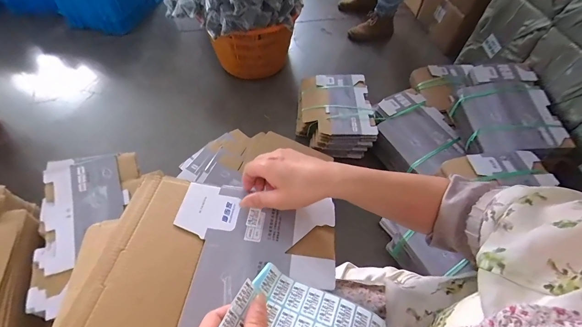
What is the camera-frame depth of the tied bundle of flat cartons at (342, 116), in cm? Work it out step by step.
Opposite edges: (336, 74), (336, 157)
Real span across the line of sight ≈ 32.9 cm
Apparent span = 157 − 74 = 83 px
Focal length ≈ 280 px
Distance = focal length × real span / apparent span = 280 × 32.9 / 83 = 111.0 cm
